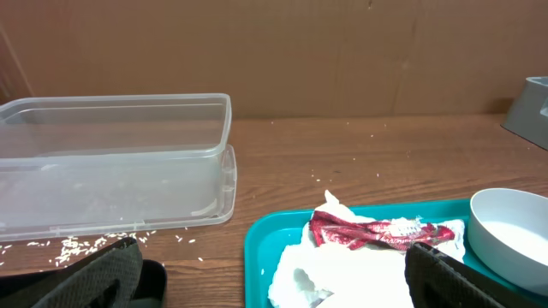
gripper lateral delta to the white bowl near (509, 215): right by 278 mm
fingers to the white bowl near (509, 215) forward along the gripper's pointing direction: 192 mm
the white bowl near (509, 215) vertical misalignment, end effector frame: down by 136 mm
